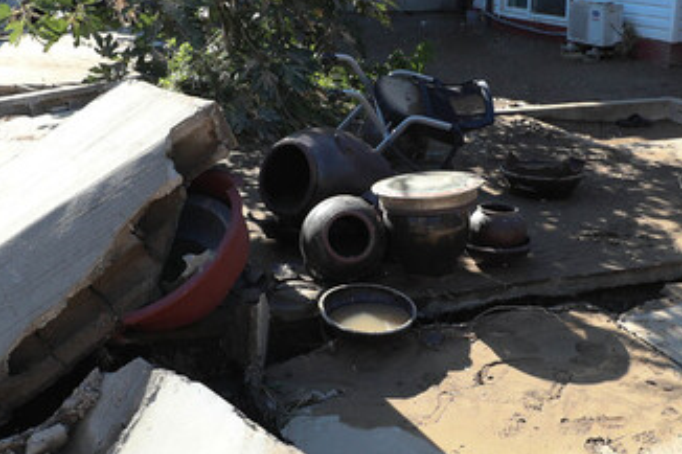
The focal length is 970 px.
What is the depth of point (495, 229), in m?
4.832
